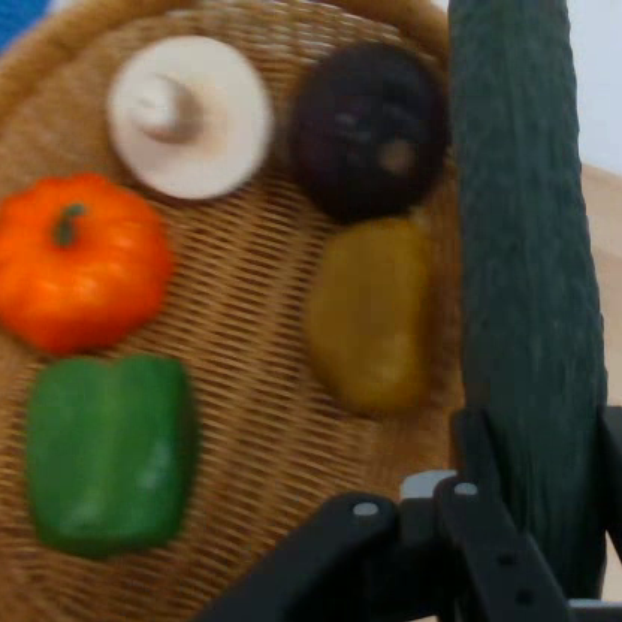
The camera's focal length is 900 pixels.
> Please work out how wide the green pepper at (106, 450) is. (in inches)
roughly 2.6 inches
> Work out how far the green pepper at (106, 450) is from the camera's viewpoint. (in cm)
roughly 35.3 centimetres
